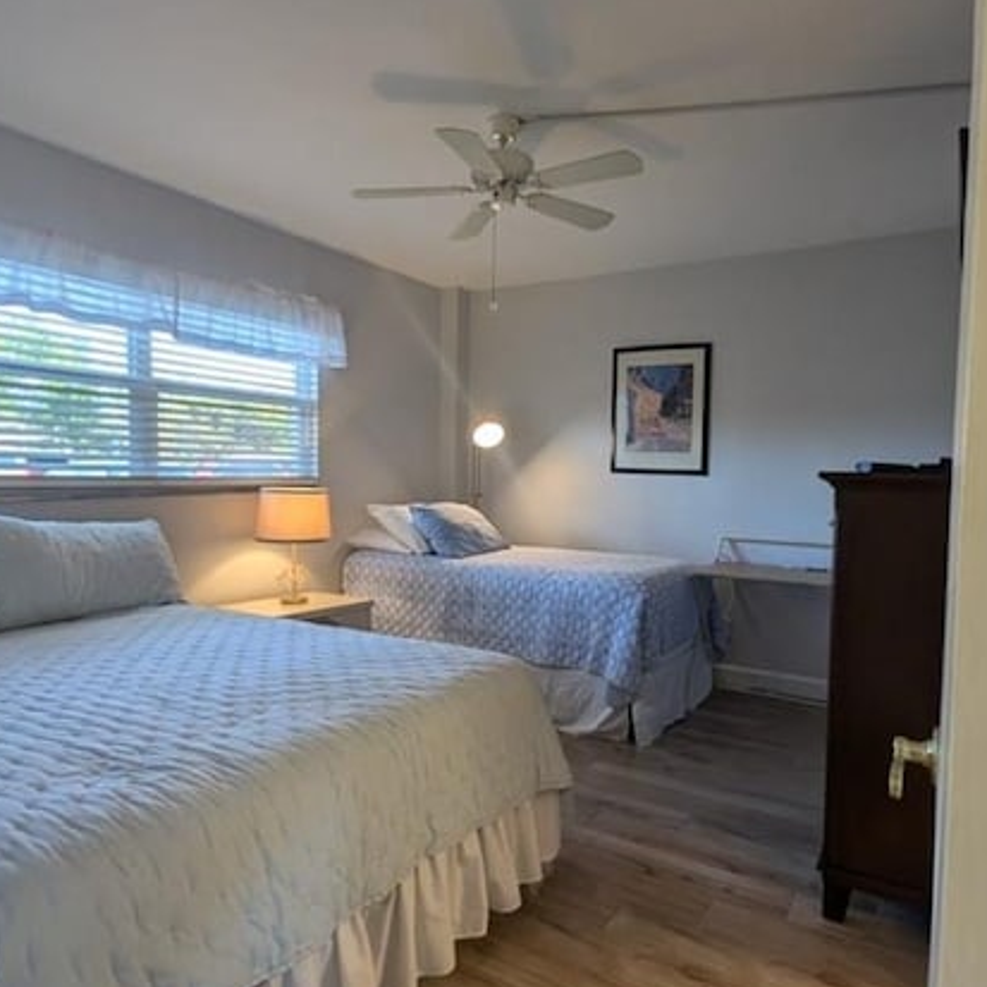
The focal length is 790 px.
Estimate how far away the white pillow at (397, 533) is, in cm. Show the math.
Edge pixels: (368, 506), (428, 552)
Actual size ≈ 41.6 cm
Apparent size = √((428 - 368)² + (552 - 506)²) = 76 px
Distance = focal length × actual size / apparent size = 790 × 41.6 / 76 = 432.4 cm
